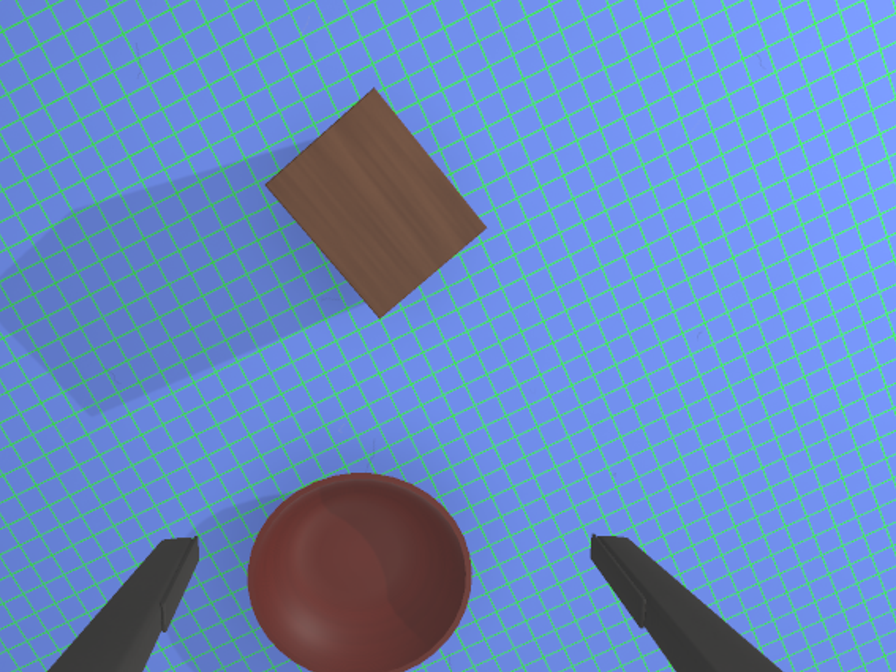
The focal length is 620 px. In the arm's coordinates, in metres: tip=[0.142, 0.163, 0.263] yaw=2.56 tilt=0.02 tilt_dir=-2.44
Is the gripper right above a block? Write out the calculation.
Block: pixel (376, 204)
Going straight down, the gripper lands at: (370, 377)
Gap right in the image ~ 0.000 m
Gap up in the image ~ 0.082 m
Image right, in the arm's axes = (cos(yaw), sin(yaw)) = (cos(2.56), sin(2.56)) = (-0.836, 0.549)
Image up, in the arm's axes = (-sin(yaw), cos(yaw)) = (-0.549, -0.836)
Move = gap right * image right + gap up * image up = 0.000 * (-0.836, 0.549) + 0.082 * (-0.549, -0.836) = (-0.045, -0.069) m
Goal = tip + move = (0.142, 0.163) + (-0.045, -0.069) = (0.097, 0.094) m
Length of the move = sqrt((-0.045)**2 + (-0.069)**2) = 0.082 m
Lined up (within 0.02 m)? 0.082 >= 0.02, so no
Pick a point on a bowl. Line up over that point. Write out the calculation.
Bowl: pixel (359, 576)
Going straight down, the gripper lands at: (370, 377)
Gap right in the image ~ -0.005 m
Gap up in the image ~ -0.106 m
Image right, in the arm's axes = (cos(yaw), sin(yaw)) = (cos(2.56), sin(2.56)) = (-0.836, 0.549)
Image up, in the arm's axes = (-sin(yaw), cos(yaw)) = (-0.549, -0.836)
Move = gap right * image right + gap up * image up = -0.005 * (-0.836, 0.549) + (-0.106) * (-0.549, -0.836) = (0.062, 0.086) m
Goal = tip + move = (0.142, 0.163) + (0.062, 0.086) = (0.204, 0.249) m
Length of the move = sqrt(0.062**2 + 0.086**2) = 0.106 m
Lined up before moving (within 0.02 m)? 0.106 >= 0.02, so no
